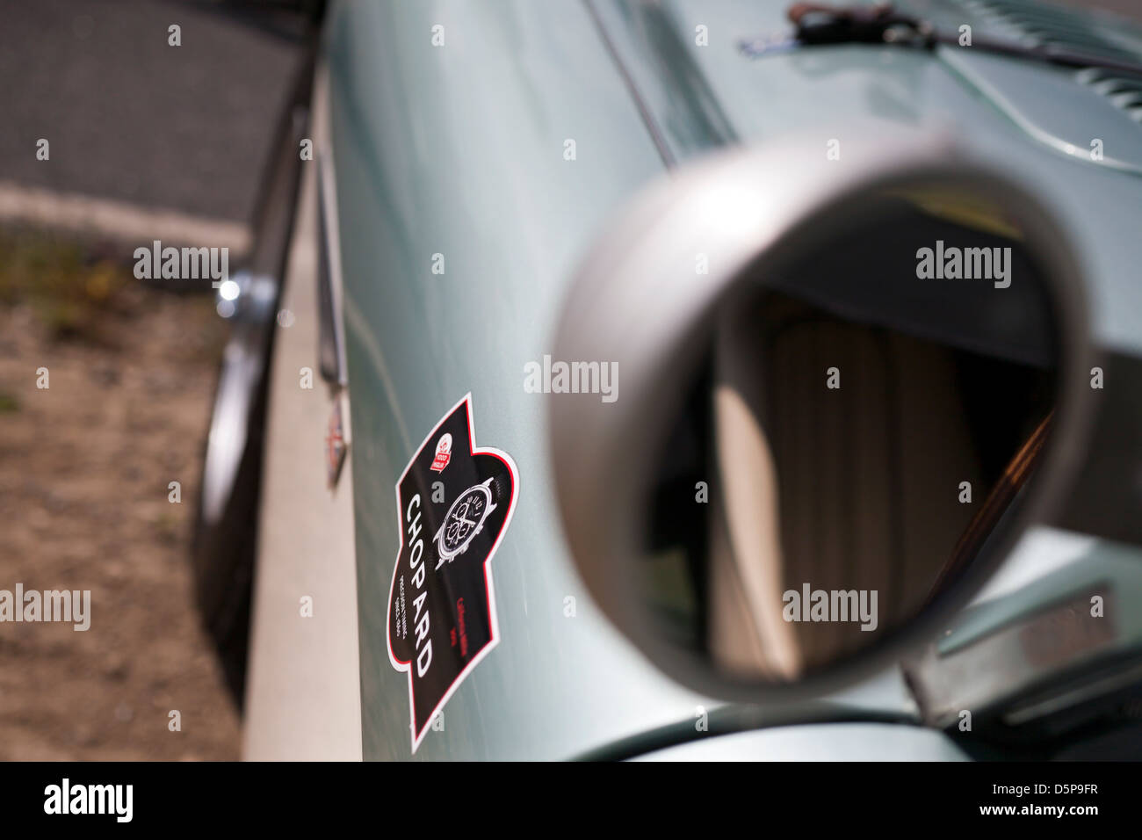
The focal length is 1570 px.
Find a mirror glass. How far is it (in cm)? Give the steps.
Pixel: (851, 436)
Edges: (704, 655), (1001, 209)
Size in pixels = √((1001 − 704)² + (655 − 209)²) = 536 px
Physical size ≈ 10.5 cm
Distance = focal length × physical size ÷ size in pixels = 1570 × 10.5 ÷ 536 = 30.8 cm
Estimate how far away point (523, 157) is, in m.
0.415
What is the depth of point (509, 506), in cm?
35.9
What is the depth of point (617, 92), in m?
0.439
